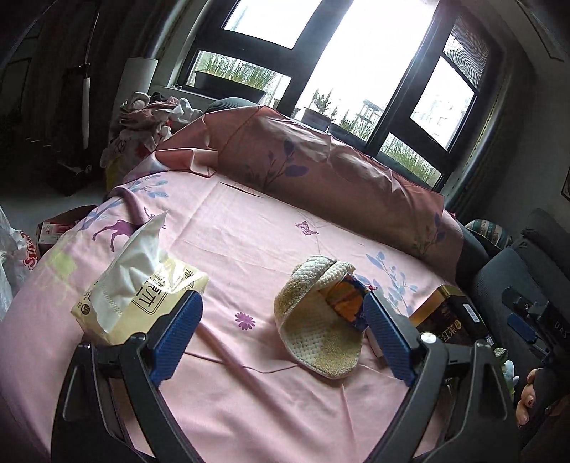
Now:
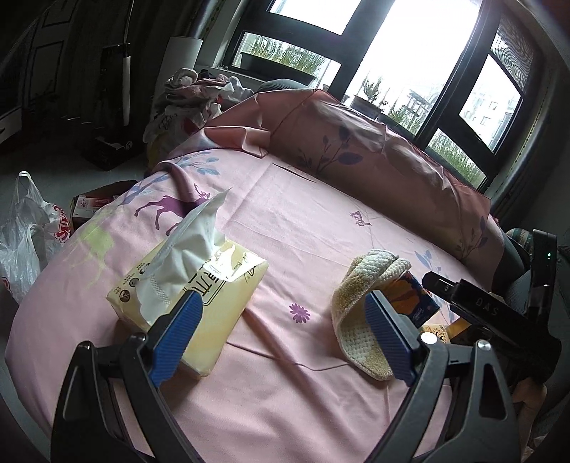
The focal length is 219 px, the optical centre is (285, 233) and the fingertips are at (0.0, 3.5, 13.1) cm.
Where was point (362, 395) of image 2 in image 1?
[316, 394]
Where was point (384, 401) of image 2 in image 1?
[341, 398]
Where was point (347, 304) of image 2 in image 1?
[286, 309]
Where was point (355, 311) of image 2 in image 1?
[296, 315]
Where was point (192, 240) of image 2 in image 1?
[137, 259]
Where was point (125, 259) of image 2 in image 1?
[87, 279]
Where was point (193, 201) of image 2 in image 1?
[143, 223]
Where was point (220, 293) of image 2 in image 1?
[163, 303]
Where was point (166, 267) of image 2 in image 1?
[116, 282]
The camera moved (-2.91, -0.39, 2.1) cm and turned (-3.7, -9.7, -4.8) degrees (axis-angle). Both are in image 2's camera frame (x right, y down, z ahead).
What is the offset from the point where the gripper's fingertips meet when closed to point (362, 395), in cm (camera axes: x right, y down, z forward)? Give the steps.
In image 1: (316, 394)
Lens distortion: too large to triangulate
Depth by eye ~ 17.4 cm
Right of the camera ~ 8.2 cm
Down from the camera ~ 17.2 cm
Offset = (right, down, depth) - fingertips = (8.2, 17.2, 17.4) - (0.0, 3.5, 13.1) = (8.2, 13.7, 4.3) cm
Between the fingers? no
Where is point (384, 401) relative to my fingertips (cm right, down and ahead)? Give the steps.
In image 1: (341, 398)
Lens distortion: too large to triangulate
Depth by eye ~ 17.1 cm
Right of the camera ~ 11.1 cm
Down from the camera ~ 18.7 cm
Offset = (right, down, depth) - fingertips = (11.1, 18.7, 17.1) - (0.0, 3.5, 13.1) = (11.1, 15.2, 4.0) cm
Between the fingers? no
